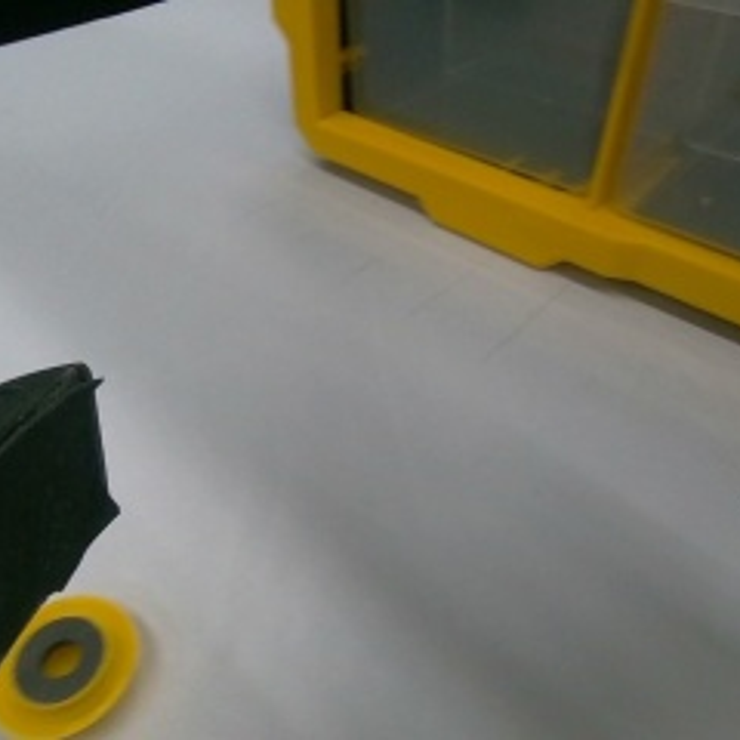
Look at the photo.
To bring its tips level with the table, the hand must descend 6 cm.
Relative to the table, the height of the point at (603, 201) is 3 cm.
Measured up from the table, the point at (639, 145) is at 5 cm.
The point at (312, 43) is 5 cm above the table.
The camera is 14 cm above the table.
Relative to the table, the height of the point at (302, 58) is 5 cm.
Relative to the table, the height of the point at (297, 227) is 0 cm.
